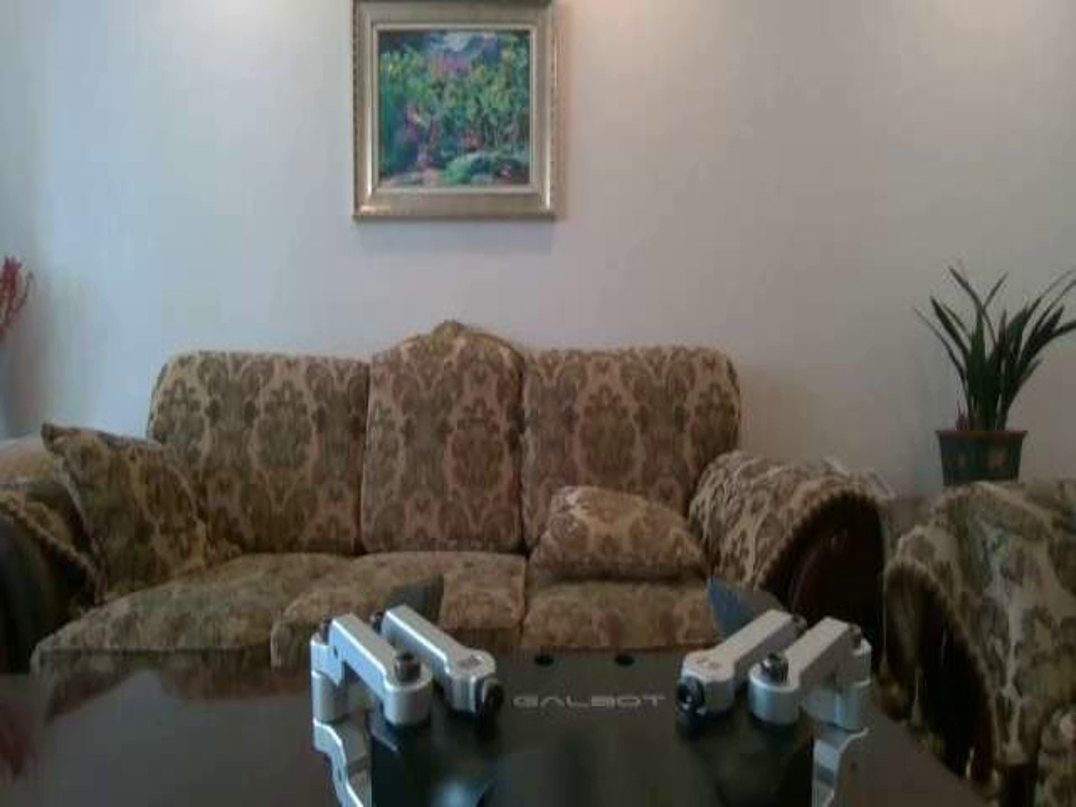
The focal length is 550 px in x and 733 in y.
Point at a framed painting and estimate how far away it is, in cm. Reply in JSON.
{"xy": [454, 74], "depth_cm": 212.0}
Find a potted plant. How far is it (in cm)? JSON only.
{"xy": [996, 352], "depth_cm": 190.4}
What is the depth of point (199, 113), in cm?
213.8
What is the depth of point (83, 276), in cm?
214.1
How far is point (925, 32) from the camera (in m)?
2.12
